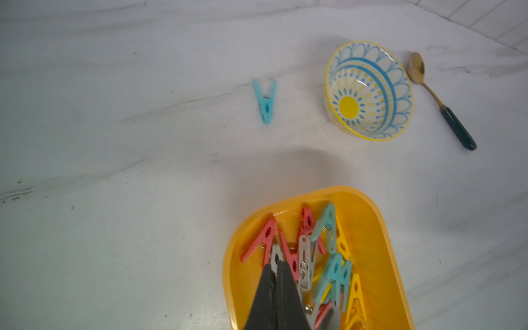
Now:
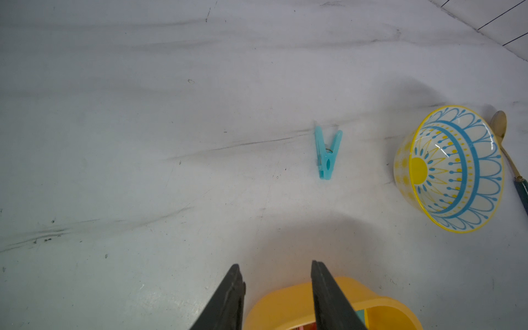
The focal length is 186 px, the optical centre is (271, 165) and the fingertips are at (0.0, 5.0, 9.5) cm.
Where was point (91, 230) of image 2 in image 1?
[56, 187]
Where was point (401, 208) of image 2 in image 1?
[342, 141]
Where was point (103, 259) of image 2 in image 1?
[70, 210]
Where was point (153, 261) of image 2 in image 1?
[118, 207]
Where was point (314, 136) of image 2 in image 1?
[253, 89]
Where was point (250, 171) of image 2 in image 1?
[199, 123]
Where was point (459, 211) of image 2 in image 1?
[383, 129]
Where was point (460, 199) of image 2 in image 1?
[384, 122]
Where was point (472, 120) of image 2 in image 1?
[378, 52]
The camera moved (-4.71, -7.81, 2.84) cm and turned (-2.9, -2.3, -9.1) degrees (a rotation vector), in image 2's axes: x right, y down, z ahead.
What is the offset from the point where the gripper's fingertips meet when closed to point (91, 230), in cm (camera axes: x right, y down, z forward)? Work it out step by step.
In image 1: (56, 187)
Lens distortion: small
With the camera's turn undone = (56, 187) rotated by (2.9, 2.3, 9.1) degrees = (73, 145)
Parallax in y = 145 - 230 = -85 px
Pixels from centre = 145 - 165 = -20 px
Depth = (focal length · move down - pixels from centre · move ahead) / parallax = (186 · (-7.81) - (-20) · 2.84) / (-85) = (-1452.66 - (-56.8)) / (-85) = -1395.86 / (-85) = 16.4 cm
Right of the camera ≈ -15.9 cm
Down from the camera ≈ 5.4 cm
Offset = (right, down, depth) - fingertips = (-15.9, 5.4, 16.4) - (0.0, 5.0, 9.5) = (-15.9, 0.4, 6.9) cm
Between the fingers? no
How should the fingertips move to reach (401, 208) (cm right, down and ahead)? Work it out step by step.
In image 1: (342, 141)
Lens distortion: small, but non-square pixels can throw off triangulation
Estimated depth ≈ 23.3 cm
Right of the camera ≈ 16.4 cm
Down from the camera ≈ 5.0 cm
Offset = (right, down, depth) - fingertips = (16.4, 5.0, 23.3) - (0.0, 5.0, 9.5) = (16.4, 0.0, 13.8) cm
Between the fingers? no
